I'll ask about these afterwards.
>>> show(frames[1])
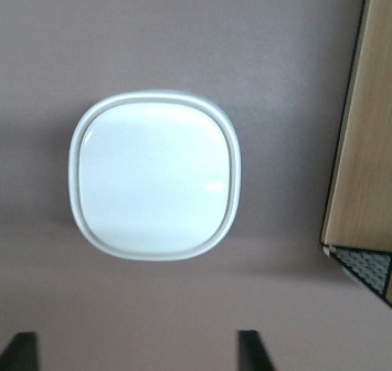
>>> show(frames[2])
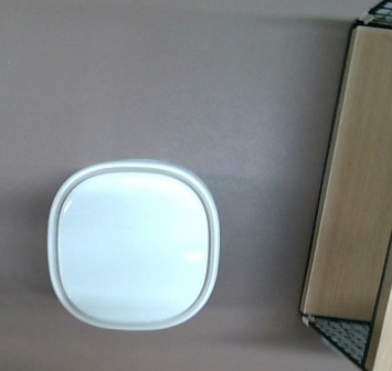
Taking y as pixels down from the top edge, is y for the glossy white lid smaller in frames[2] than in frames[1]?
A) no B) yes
A

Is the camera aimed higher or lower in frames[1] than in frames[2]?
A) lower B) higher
A

